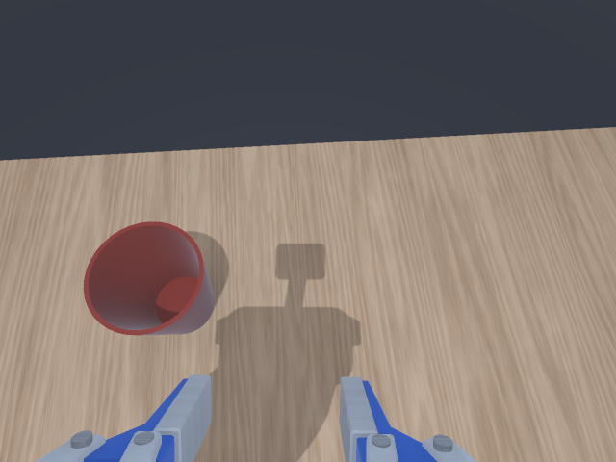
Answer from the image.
the cup @ (149, 282) distance to camera - 32 centimeters
camera depth of the spot at pixel (580, 228) - 38 centimeters
range the cup @ (149, 282) to the spot at pixel (15, 414) - 15 centimeters
farther object (the spot at pixel (15, 414) | the spot at pixel (152, 63)) - the spot at pixel (152, 63)
the spot at pixel (23, 38) camera depth - 136 centimeters
spatial distance the spot at pixel (396, 113) to the spot at pixel (580, 228) - 100 centimeters
